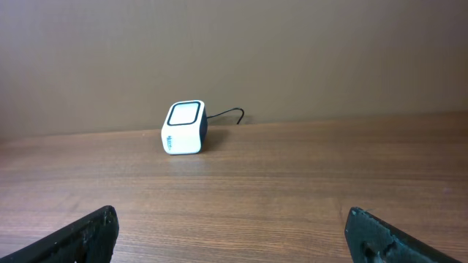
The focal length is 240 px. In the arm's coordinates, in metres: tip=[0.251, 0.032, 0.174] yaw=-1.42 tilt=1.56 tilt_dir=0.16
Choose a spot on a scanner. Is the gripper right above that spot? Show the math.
Scanner: pixel (185, 127)
Where the gripper would land: below the picture
Offset right in the picture ≈ -0.122 m
Offset up in the picture ≈ 0.399 m
Picture right, in the arm's axes = (cos(yaw), sin(yaw)) = (cos(-1.42), sin(-1.42)) = (0.150, -0.989)
Picture up, in the arm's axes = (-sin(yaw), cos(yaw)) = (0.989, 0.150)
Move = offset right × picture right + offset up × picture up = -0.122 × (0.150, -0.989) + 0.399 × (0.989, 0.150) = (0.376, 0.181) m
Goal = tip + move = (0.251, 0.032) + (0.376, 0.181) = (0.627, 0.213) m
Length of the move = √(0.376² + 0.181²) = 0.417 m
Lined up (within 0.02 m)? 0.417 ≥ 0.02, so no
